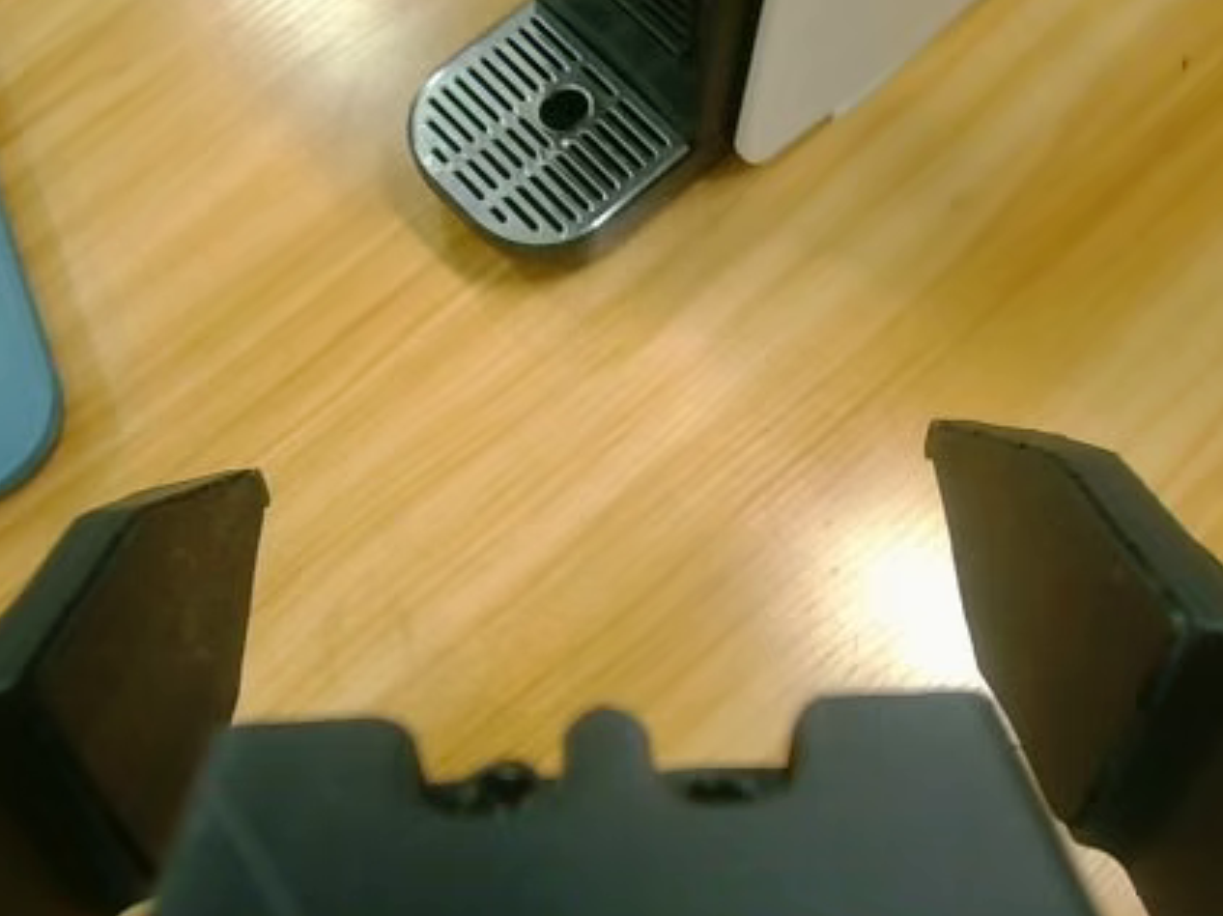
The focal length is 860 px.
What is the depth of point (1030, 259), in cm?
31.3
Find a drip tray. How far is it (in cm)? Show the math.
Pixel: (537, 143)
Edges: (455, 206), (610, 71)
Apparent size = sqrt((610 - 455)^2 + (206 - 71)^2) = 206 px
Actual size: about 7.4 cm
Distance from the camera = focal length * actual size / apparent size = 860 * 7.4 / 206 = 30.9 cm
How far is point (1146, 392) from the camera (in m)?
0.301
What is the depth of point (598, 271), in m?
0.313
